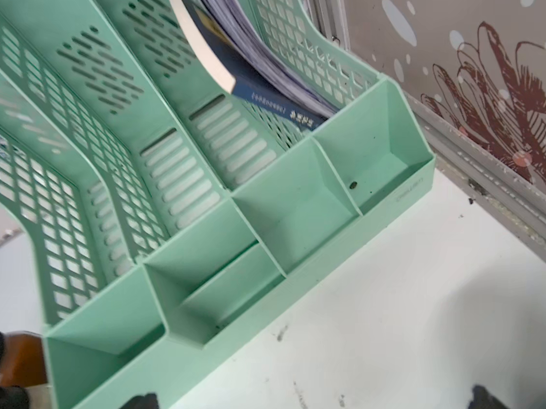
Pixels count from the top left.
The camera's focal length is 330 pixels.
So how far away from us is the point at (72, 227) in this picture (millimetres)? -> approximately 383 mm
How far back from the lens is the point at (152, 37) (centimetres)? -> approximately 42.3 cm
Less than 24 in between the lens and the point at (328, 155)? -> yes
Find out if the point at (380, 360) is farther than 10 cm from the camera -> yes
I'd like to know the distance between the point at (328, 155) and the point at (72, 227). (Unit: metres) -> approximately 0.290 m
